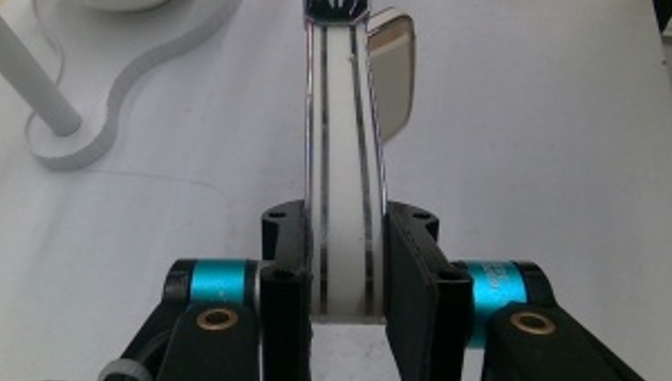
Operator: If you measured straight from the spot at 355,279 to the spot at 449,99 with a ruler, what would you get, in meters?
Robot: Around 0.265 meters.
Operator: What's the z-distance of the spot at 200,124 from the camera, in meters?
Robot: The spot at 200,124 sits about 0.326 meters away.
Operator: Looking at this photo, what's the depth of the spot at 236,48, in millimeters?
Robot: It's roughly 360 millimeters from the lens.
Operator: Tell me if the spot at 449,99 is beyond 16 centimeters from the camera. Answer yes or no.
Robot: Yes
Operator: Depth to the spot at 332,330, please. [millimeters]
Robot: I'd say 257 millimeters.
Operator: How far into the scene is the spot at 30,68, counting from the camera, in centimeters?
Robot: I'd estimate 26.6 centimeters.
